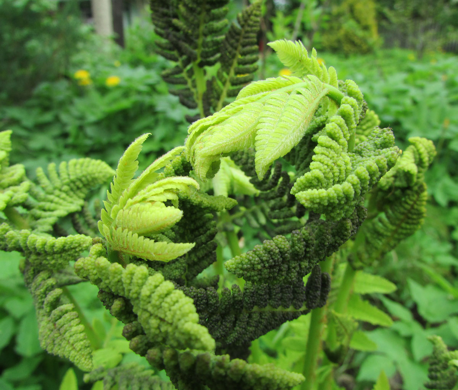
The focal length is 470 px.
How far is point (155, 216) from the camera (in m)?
0.15
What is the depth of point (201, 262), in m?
0.19
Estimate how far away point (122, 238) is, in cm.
15.7
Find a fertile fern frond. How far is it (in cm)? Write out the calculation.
Pixel: (149, 301)
Endpoints: (83, 257), (213, 350)
Apparent span = √((213 - 83)² + (350 - 257)²) = 160 px
Physical span ≈ 5.0 cm
Distance = focal length · physical span / apparent span = 470 · 5.0 / 160 = 14.7 cm
